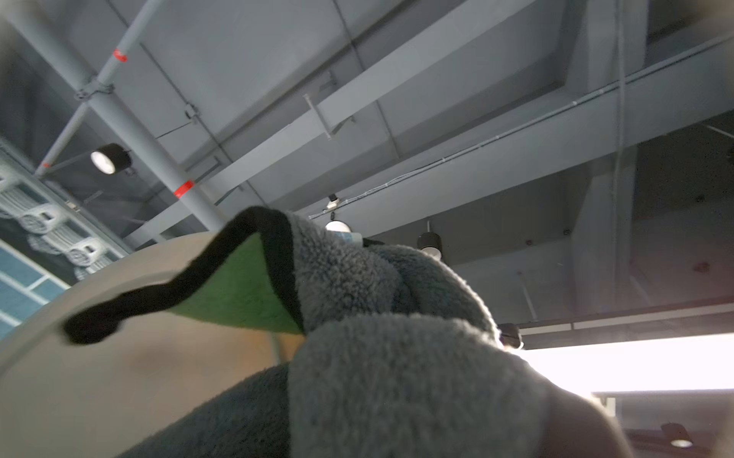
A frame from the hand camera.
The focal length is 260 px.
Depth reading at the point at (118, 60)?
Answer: Roughly 1.31 metres from the viewpoint.
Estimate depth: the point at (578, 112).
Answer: 1.32 metres or so.
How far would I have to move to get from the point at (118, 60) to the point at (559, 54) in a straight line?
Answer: It's about 2.33 metres.
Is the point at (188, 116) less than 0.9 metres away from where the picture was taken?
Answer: No
